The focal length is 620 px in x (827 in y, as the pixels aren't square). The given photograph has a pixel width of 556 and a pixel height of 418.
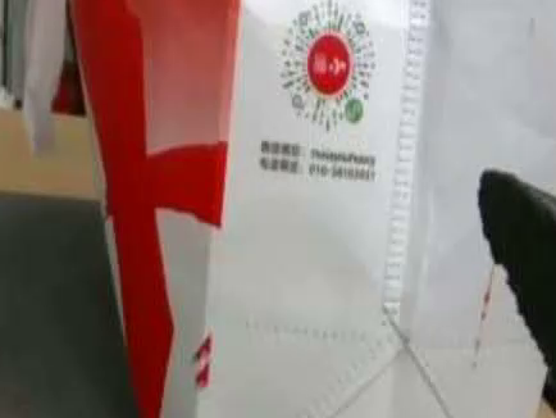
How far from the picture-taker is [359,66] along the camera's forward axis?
30.2cm

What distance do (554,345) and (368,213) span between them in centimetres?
20.2

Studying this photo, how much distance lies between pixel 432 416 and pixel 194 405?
0.426 ft

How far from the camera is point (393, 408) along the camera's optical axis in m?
0.343

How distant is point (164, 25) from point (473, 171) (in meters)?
0.162

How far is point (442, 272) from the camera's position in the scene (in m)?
0.330

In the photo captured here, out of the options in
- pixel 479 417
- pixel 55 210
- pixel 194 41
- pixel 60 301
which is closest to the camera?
pixel 194 41

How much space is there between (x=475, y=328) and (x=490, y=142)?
0.075 meters

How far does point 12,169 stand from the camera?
662mm

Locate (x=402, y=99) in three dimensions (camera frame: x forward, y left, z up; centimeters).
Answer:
(31.0, -5.9, 4.0)

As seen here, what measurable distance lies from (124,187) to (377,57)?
0.139m

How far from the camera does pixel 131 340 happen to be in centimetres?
35.0

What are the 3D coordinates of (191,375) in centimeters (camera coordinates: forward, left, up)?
(31.7, 4.5, -6.4)

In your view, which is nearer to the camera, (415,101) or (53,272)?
(415,101)

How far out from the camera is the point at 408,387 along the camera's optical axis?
34.1 centimetres

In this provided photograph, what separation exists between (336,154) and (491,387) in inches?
5.48

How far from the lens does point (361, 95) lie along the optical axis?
30.4 cm

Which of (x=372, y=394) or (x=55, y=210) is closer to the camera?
(x=372, y=394)

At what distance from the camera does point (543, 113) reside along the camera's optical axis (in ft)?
1.075

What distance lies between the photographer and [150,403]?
13.48 inches

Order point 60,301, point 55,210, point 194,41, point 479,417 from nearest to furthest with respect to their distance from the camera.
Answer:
1. point 194,41
2. point 479,417
3. point 60,301
4. point 55,210

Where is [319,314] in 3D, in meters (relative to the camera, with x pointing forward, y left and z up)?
(0.319, -0.020, -0.039)

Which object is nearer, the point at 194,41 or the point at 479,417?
the point at 194,41
